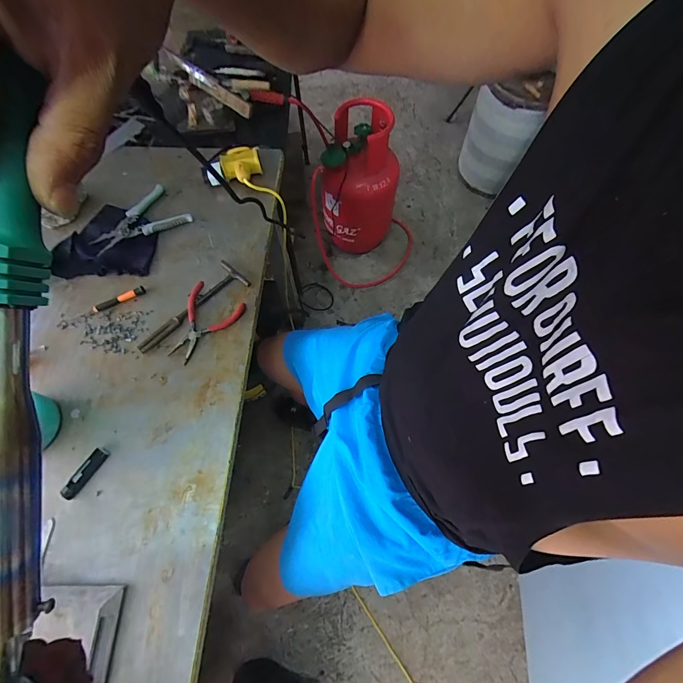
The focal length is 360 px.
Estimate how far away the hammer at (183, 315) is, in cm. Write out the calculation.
Edge pixels: (231, 265), (145, 353)
Actual span across the line of sight: about 22.8 cm
Span in pixels = sqrt((231 - 145)^2 + (353 - 265)^2) = 123 px
Distance = focal length * actual span / span in pixels = 360 * 22.8 / 123 = 66.7 cm
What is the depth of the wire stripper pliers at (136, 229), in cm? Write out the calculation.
Edge pixels: (95, 255), (193, 219)
Actual span across the line of sight: about 21.5 cm
Span in pixels = sqrt((193 - 95)^2 + (255 - 219)^2) = 104 px
Distance = focal length * actual span / span in pixels = 360 * 21.5 / 104 = 74.4 cm
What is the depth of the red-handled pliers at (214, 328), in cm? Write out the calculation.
Edge pixels: (203, 285), (169, 354)
Actual span across the line of sight: about 13.8 cm
Span in pixels = sqrt((203 - 169)^2 + (354 - 285)^2) = 77 px
Distance = focal length * actual span / span in pixels = 360 * 13.8 / 77 = 64.5 cm
